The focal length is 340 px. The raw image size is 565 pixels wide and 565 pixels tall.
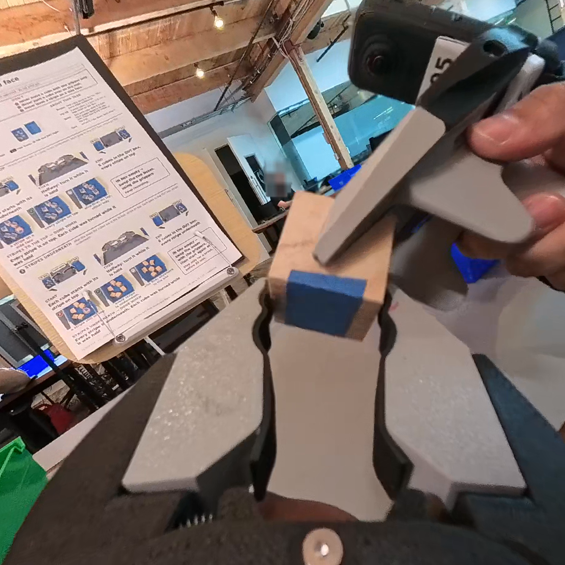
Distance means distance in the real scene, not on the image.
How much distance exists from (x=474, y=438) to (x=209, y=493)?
0.176ft

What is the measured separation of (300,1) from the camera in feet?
17.36

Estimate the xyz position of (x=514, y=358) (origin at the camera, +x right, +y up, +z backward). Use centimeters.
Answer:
(17.9, -5.9, -23.4)

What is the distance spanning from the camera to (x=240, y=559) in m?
0.05

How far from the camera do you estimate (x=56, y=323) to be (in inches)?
20.99

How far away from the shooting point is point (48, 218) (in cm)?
56.8

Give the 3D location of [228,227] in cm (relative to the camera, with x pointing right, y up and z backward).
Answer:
(-8.5, 8.8, -61.7)

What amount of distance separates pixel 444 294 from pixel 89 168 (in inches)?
23.66

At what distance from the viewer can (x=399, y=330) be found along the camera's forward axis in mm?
96

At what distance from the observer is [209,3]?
4.84m

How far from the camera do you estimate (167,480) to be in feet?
0.21

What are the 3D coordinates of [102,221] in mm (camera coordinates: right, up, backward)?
(-267, 87, -580)

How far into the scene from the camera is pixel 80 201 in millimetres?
582

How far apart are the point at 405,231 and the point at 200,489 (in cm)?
14.6

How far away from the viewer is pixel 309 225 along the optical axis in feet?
0.40

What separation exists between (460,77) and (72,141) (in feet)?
2.08

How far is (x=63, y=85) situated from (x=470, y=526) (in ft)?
2.54

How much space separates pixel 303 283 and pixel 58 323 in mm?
534
